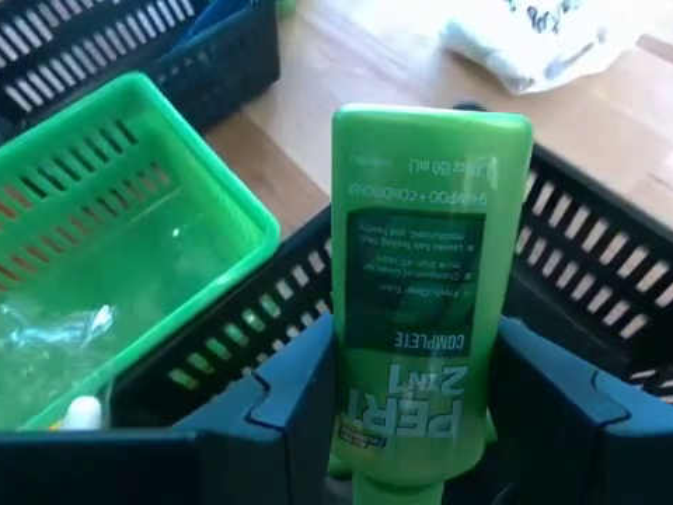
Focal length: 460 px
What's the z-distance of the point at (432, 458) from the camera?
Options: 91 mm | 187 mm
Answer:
91 mm
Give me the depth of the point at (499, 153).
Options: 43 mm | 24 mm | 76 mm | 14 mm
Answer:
76 mm
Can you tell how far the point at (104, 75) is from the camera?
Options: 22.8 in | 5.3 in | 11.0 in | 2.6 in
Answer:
11.0 in
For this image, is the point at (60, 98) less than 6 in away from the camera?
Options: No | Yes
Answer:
No
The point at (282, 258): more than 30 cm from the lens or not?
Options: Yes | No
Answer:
No
